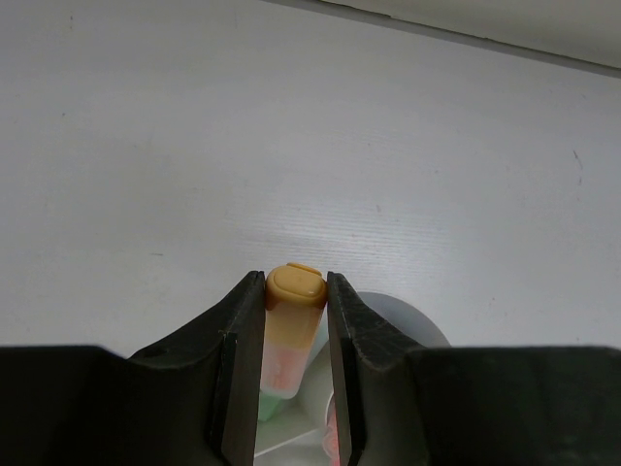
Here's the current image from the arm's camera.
Taking pixel (134, 242) as the closer one, how much farther is pixel (341, 165)?
A: 1.3 in B: 2.1 in C: 3.6 in
-> B: 2.1 in
If I'm looking through this camera, how far away is pixel (517, 217)?
A: 4.1 in B: 7.9 in C: 15.5 in
-> C: 15.5 in
Which has the larger distance to the camera, pixel (153, 20) or pixel (595, 380)?
A: pixel (153, 20) B: pixel (595, 380)
-> A: pixel (153, 20)
As seen in the photo, which lies farther from the camera: pixel (350, 302) or pixel (139, 21)?
A: pixel (139, 21) B: pixel (350, 302)
-> A: pixel (139, 21)
Give an estimate of the distance between pixel (134, 242) and pixel (350, 302).
A: 2.2 in B: 10.1 in C: 4.8 in D: 1.1 in
-> B: 10.1 in
how far away is pixel (341, 165) from pixel (153, 20)
A: 8.8 in B: 16.9 in
-> A: 8.8 in
